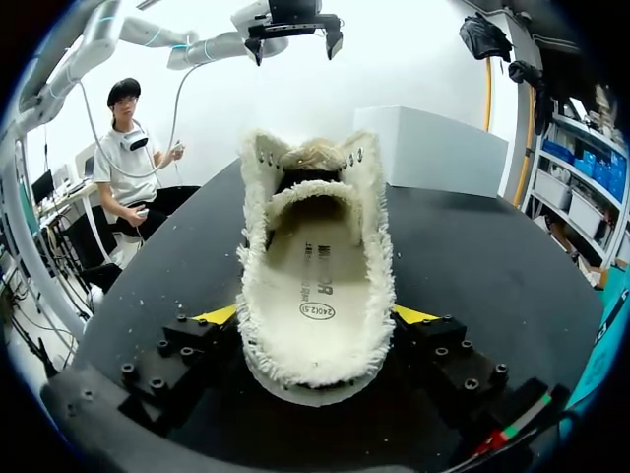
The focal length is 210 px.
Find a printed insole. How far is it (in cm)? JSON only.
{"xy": [315, 286], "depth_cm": 11.5}
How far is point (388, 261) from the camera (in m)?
0.090
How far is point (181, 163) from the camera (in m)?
1.351
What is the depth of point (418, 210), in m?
0.260
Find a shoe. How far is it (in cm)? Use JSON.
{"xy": [315, 228], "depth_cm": 16.6}
